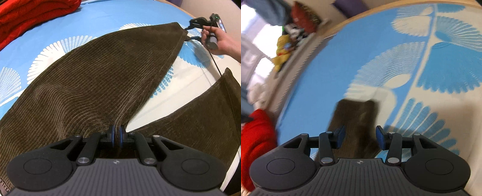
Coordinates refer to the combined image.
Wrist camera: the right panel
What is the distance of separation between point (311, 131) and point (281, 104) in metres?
0.683

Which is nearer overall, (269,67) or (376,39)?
(376,39)

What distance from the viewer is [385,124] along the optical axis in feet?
0.608

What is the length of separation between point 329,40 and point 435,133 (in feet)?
2.620

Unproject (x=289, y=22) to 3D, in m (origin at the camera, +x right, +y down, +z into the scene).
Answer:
(-0.851, -0.946, 0.894)

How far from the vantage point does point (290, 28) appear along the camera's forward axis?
922 mm

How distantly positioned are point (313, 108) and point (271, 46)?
166.5cm

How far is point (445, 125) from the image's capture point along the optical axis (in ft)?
0.407

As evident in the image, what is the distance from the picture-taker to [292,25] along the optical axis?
0.929 metres

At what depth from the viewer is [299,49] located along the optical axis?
81.4 cm

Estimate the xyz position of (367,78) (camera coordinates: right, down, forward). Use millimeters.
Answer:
(15, -55, 268)

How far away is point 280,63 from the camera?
88.7 cm

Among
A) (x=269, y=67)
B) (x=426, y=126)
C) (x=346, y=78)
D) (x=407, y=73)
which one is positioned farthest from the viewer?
(x=269, y=67)

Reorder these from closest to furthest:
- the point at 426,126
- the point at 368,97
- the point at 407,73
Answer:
the point at 426,126, the point at 407,73, the point at 368,97

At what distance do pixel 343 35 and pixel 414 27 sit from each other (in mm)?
421

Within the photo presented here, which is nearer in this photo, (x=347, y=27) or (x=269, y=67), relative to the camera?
(x=347, y=27)

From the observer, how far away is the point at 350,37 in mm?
470

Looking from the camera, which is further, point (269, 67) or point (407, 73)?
point (269, 67)

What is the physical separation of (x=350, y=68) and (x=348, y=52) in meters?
0.109

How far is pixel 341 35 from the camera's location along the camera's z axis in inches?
22.58

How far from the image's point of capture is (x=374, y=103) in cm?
21.9

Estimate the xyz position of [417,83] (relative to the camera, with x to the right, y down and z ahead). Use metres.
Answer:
(0.100, -0.032, 0.182)

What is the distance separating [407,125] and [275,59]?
1.270m
